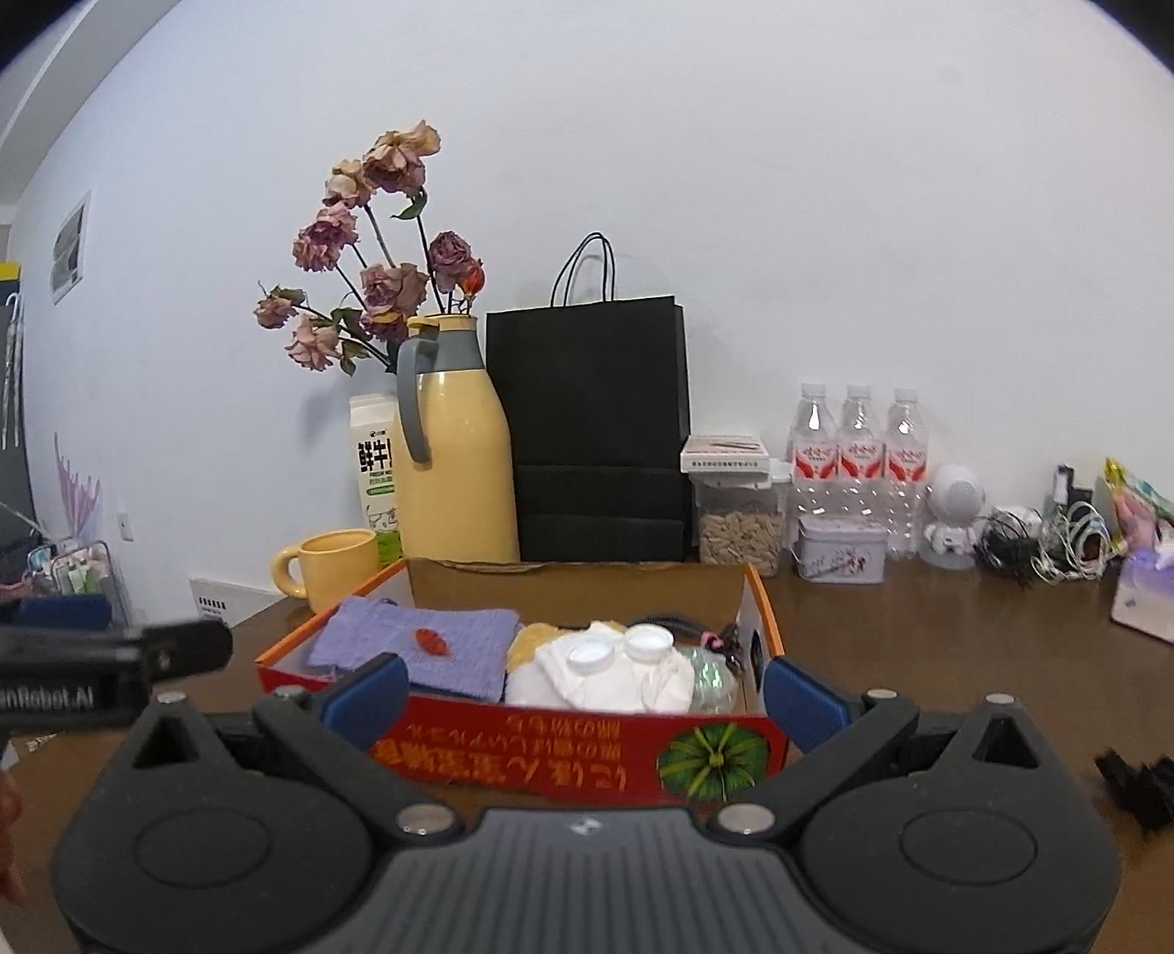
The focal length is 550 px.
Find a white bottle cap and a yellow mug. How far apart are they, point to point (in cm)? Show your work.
White bottle cap: pixel (646, 643), depth: about 32.5 cm
Yellow mug: pixel (336, 561), depth: about 53.4 cm
Difference across the image: about 30.3 cm
Depth difference = 53.4 - 32.5 = 20.9 cm
Distance = sqrt(difference across the image^2 + depth difference^2) = sqrt(30.3^2 + 20.9^2) = 36.8 cm
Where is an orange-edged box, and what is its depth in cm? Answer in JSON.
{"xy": [572, 756], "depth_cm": 26.9}
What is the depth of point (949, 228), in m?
0.537
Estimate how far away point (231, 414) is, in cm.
95.6
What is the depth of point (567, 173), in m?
0.661
